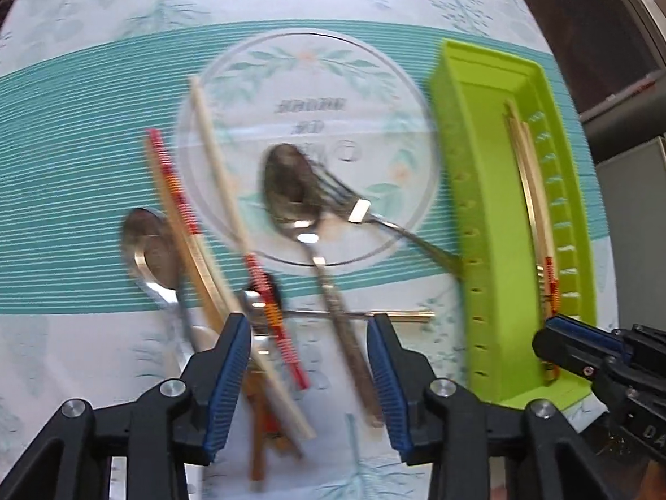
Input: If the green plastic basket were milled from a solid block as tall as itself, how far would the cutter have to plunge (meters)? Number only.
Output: 0.045
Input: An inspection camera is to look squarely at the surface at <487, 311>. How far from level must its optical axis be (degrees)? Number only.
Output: 4
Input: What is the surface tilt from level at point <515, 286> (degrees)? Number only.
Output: 0
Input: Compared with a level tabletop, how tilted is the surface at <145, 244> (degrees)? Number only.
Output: 12
